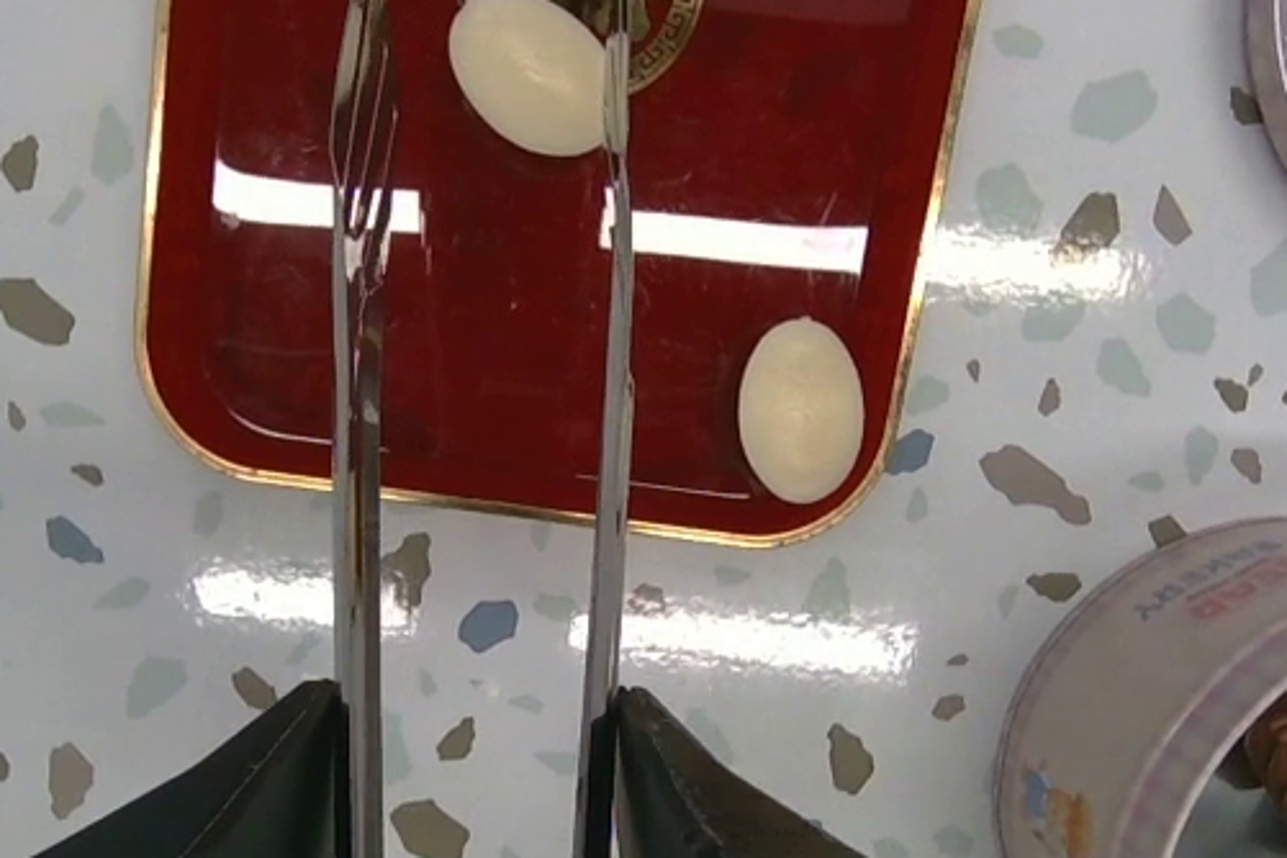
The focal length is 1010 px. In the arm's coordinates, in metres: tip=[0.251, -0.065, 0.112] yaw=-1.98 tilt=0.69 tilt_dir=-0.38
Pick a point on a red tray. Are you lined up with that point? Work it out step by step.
Red tray: pixel (802, 57)
Where the gripper would land if lowered vertically: (500, 578)
Gap right in the image ≈ 0.067 m
Gap up in the image ≈ 0.120 m
Image right, in the arm's axes = (cos(yaw), sin(yaw)) = (cos(-1.98), sin(-1.98)) = (-0.398, -0.917)
Image up, in the arm's axes = (-sin(yaw), cos(yaw)) = (0.917, -0.398)
Move = gap right × image right + gap up × image up = 0.067 × (-0.398, -0.917) + 0.120 × (0.917, -0.398) = (0.083, -0.109) m
Target = tip + move = (0.251, -0.065) + (0.083, -0.109) = (0.334, -0.174) m
Length of the move = √(0.083² + (-0.109)²) = 0.137 m
Lined up (within 0.02 m)? 0.137 ≥ 0.02, so no
